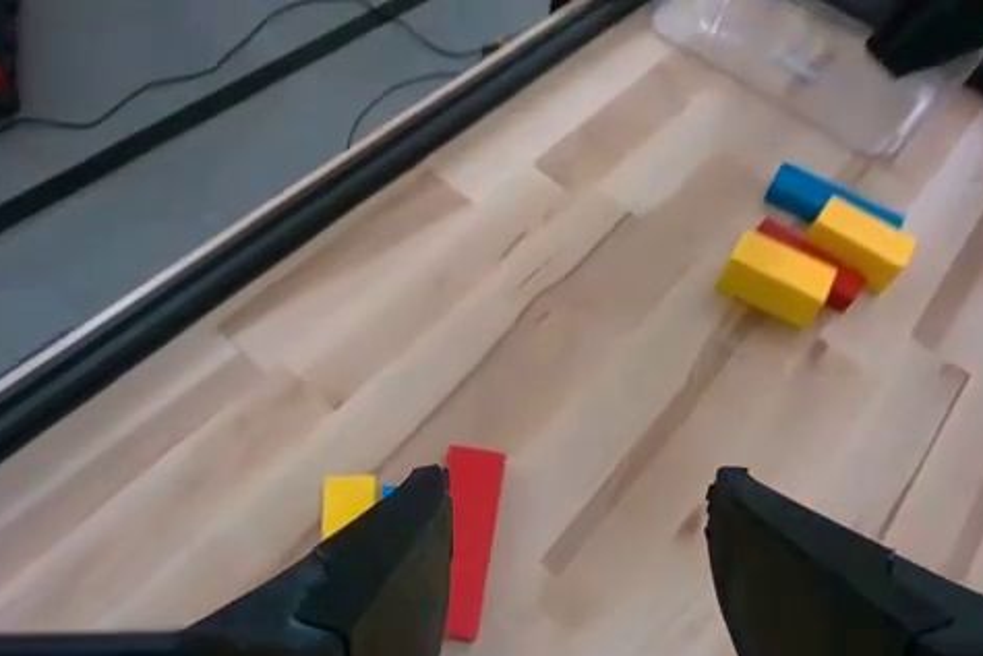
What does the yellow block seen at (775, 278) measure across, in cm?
About 4 cm across.
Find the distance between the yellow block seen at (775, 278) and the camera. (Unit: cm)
About 40 cm.
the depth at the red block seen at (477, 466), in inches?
13 in from the camera.
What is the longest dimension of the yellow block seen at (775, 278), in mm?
Roughly 60 mm at its longest.
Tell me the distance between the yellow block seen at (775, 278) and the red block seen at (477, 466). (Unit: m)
Roughly 0.21 m.
